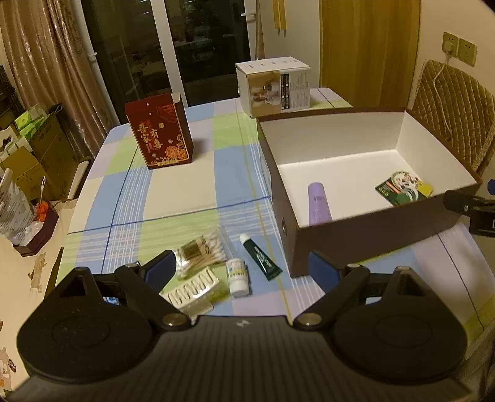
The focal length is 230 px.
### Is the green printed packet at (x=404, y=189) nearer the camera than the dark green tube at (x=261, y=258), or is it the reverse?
dark green tube

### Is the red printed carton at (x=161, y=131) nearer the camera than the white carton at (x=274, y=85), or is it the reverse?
red printed carton

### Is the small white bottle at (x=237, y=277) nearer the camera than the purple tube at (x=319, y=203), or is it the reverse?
small white bottle

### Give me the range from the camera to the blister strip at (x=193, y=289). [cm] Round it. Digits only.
26

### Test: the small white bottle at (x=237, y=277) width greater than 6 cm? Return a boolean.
false

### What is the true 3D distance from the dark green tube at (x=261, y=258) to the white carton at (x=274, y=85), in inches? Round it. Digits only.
18

